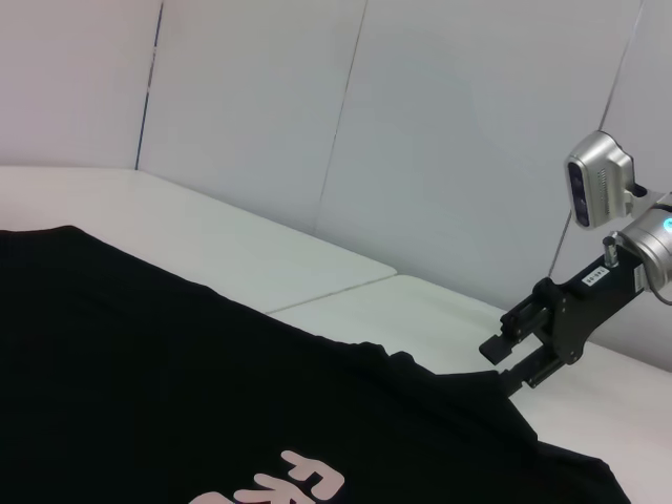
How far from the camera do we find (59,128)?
3.336 feet

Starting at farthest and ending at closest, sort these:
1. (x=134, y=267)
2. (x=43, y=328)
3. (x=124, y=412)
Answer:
1. (x=134, y=267)
2. (x=43, y=328)
3. (x=124, y=412)

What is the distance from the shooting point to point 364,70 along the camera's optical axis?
94.6 cm

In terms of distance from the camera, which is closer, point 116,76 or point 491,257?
point 491,257

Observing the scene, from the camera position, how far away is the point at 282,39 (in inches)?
39.15

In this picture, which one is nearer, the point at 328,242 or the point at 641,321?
the point at 641,321

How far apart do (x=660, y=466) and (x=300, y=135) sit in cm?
67.8

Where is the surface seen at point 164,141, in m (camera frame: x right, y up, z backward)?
(-0.288, 0.201, -1.124)

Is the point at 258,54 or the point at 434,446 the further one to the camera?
the point at 258,54

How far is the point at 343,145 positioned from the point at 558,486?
635 millimetres

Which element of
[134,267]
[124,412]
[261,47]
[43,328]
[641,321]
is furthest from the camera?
[261,47]

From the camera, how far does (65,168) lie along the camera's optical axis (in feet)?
3.381

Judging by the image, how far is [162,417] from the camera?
0.429m

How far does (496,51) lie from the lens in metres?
0.861

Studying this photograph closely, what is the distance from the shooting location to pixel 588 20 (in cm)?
80.8

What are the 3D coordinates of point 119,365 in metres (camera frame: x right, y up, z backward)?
(-0.156, -0.082, -0.479)

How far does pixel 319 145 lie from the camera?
39.33 inches

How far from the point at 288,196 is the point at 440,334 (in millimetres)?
408

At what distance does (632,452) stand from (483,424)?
5.75 inches

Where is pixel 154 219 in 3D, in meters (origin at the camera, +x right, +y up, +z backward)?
(-0.239, 0.050, -0.881)

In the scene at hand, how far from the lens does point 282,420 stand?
1.518ft

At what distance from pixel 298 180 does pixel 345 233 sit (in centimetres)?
11.7

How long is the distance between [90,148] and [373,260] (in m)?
0.511
